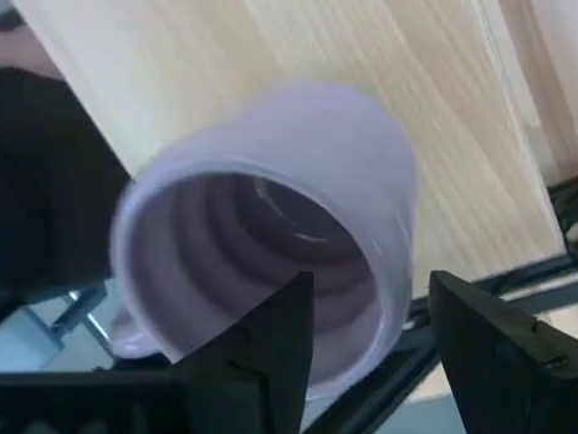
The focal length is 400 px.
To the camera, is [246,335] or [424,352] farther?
[424,352]

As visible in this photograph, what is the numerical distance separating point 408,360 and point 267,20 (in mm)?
202

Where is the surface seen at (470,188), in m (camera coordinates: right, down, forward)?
(0.087, -0.014, 0.183)

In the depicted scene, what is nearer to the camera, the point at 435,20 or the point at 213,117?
the point at 435,20

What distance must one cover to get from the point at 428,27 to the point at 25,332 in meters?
0.738

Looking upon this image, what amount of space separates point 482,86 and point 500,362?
13.6cm

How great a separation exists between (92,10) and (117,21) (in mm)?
13

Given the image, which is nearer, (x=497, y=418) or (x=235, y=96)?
(x=497, y=418)

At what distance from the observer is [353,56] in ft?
0.576

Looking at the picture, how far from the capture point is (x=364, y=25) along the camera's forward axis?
0.169 m

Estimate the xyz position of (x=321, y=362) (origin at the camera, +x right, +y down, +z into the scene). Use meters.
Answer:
(0.010, 0.044, 0.121)

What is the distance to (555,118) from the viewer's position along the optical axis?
0.285m

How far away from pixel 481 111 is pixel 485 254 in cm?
7.2

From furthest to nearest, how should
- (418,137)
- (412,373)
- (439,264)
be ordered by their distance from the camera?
(412,373), (439,264), (418,137)

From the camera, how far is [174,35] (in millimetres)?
195

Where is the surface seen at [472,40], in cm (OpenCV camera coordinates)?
(7.6, -7.3, 15.8)

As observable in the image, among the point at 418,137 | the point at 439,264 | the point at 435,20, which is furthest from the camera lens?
the point at 439,264

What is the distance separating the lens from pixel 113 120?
22.4cm

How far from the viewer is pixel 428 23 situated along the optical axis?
161 millimetres

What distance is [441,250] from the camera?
0.660 ft

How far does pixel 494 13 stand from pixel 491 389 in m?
0.291

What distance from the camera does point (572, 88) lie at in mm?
274

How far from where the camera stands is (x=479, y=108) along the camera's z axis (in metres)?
0.168
